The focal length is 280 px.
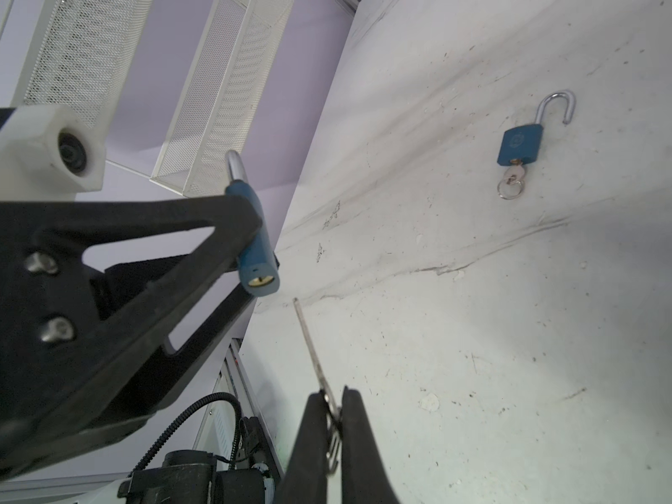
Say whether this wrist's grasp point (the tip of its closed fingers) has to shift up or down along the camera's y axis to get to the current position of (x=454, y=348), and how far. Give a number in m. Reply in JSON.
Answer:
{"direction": "down", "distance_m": 0.019}

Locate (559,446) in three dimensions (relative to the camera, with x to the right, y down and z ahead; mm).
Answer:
(119, 97, 155)

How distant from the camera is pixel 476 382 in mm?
196

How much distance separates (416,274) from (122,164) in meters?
0.480

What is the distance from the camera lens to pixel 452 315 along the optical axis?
0.733 feet

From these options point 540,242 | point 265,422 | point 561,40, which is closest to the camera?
point 540,242

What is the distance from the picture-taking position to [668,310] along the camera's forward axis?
0.137m

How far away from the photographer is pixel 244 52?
0.373 metres

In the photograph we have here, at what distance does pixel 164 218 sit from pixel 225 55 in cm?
49.6

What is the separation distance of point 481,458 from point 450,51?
1.149ft

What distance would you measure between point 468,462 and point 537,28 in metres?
0.312

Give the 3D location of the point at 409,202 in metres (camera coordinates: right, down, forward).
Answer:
(0.076, -0.049, 0.295)

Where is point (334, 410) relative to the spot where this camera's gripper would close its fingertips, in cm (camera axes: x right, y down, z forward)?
(0.2, 0.6, 0.9)

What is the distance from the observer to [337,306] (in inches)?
13.61

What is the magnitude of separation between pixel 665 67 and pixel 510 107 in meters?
0.084

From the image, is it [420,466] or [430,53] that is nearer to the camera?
[420,466]

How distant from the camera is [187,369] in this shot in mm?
122

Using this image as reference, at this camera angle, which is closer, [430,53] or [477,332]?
[477,332]

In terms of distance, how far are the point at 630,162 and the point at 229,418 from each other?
1.902ft

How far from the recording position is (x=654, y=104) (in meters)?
0.160

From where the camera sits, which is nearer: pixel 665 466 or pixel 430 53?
pixel 665 466

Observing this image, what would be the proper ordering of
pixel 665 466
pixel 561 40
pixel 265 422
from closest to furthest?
pixel 665 466 < pixel 561 40 < pixel 265 422

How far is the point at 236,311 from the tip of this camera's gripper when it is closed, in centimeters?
6.2

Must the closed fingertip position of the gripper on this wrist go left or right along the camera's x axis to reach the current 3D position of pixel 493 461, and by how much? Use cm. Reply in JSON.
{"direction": "right", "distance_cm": 9.9}

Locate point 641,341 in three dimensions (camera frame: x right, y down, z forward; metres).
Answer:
(0.149, 0.041, 0.142)

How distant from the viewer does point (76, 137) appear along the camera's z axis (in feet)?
0.447

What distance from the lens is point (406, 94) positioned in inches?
13.68
